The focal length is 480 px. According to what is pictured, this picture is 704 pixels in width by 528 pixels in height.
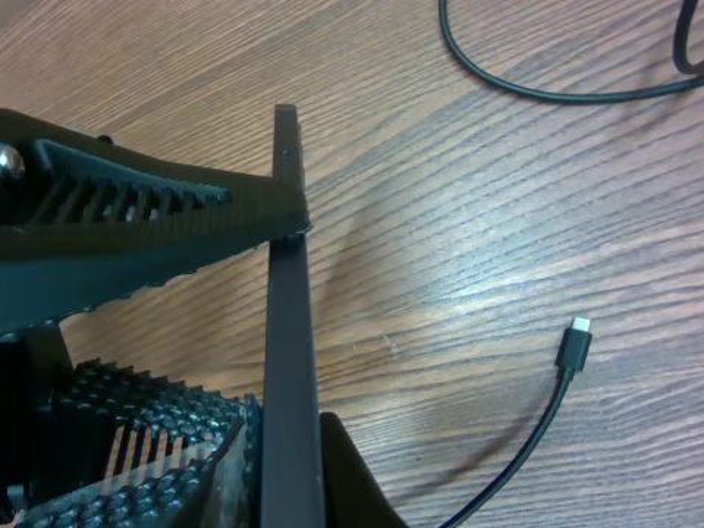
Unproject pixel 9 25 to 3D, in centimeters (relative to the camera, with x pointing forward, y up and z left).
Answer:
(41.8, 22.8, 32.6)

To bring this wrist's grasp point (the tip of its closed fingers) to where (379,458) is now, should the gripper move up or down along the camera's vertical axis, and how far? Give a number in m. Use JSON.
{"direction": "down", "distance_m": 0.075}

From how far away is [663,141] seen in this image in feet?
0.867

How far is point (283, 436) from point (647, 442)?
0.241 m

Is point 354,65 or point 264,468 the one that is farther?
point 354,65

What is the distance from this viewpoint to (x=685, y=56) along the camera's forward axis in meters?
0.268

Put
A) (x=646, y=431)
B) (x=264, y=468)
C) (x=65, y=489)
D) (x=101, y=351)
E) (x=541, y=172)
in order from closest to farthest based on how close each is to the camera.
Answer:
(x=264, y=468) → (x=65, y=489) → (x=646, y=431) → (x=541, y=172) → (x=101, y=351)

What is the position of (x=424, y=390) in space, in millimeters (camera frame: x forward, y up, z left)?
(272, -71, -40)

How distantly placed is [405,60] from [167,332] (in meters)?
0.240

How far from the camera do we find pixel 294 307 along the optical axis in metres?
0.084

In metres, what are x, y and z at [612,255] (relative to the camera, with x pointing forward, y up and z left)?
(0.261, 0.004, -0.134)

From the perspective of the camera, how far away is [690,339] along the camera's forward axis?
247 mm

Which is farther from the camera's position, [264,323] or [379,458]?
[264,323]

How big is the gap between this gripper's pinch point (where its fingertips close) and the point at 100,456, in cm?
7.9

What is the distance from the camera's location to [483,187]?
28.3 cm

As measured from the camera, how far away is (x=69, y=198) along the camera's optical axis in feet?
0.311

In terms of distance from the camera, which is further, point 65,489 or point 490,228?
point 490,228

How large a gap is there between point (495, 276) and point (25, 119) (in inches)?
9.22

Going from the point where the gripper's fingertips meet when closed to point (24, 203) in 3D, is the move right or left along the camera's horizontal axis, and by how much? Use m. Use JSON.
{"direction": "left", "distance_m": 0.058}

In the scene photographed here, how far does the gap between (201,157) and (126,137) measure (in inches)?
2.93

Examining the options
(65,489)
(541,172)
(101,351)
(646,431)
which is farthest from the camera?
(101,351)

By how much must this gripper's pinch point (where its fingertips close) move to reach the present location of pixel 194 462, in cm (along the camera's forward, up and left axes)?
(3.6, -2.2, 3.5)

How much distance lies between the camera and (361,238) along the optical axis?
0.296m

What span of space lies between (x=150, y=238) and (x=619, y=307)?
0.246 meters

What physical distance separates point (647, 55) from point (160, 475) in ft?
1.017

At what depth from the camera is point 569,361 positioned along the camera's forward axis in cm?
25.0

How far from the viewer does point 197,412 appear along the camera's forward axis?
0.146m
